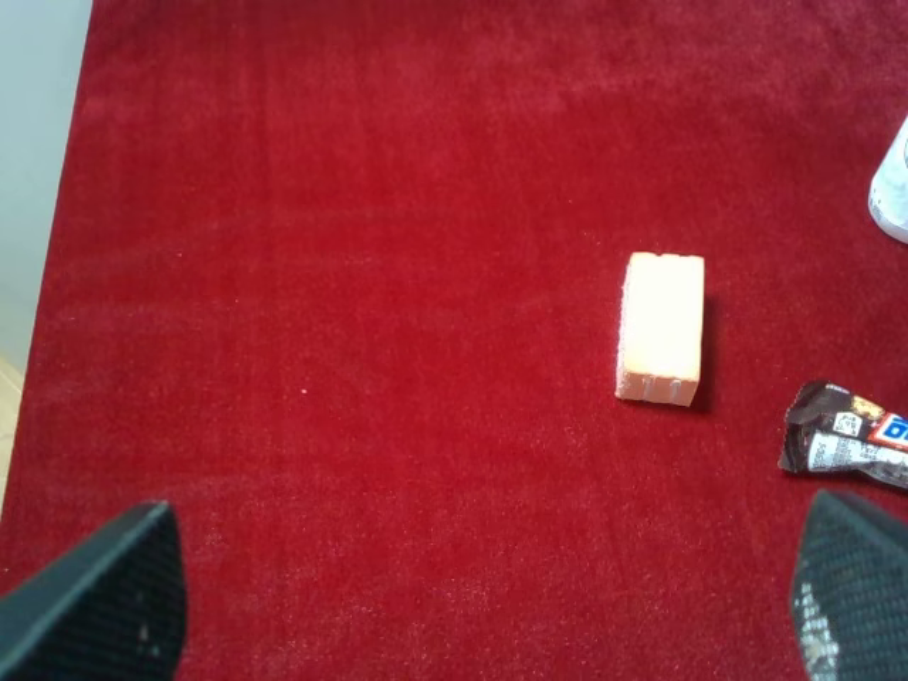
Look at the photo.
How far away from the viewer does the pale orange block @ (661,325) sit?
~383 mm
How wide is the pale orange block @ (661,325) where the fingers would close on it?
~35 mm
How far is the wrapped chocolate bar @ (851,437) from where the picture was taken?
~356 mm
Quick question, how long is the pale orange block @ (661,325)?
~70 mm
